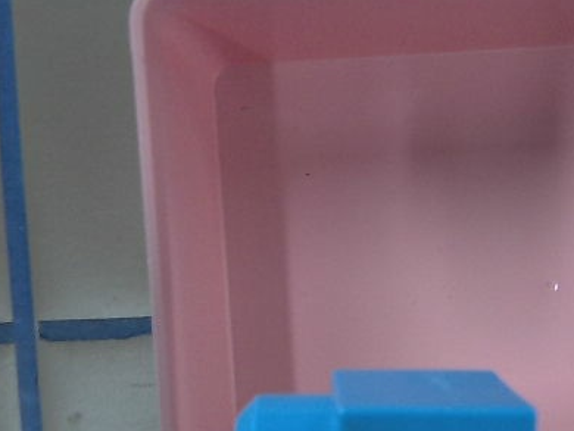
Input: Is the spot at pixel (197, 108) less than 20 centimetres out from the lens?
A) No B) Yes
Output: A
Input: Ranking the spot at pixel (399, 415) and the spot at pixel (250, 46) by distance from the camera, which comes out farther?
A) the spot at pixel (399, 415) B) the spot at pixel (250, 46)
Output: B
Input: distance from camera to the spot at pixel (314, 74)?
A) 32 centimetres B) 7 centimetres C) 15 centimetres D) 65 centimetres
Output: A
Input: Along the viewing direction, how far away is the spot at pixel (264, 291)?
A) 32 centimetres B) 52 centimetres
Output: A
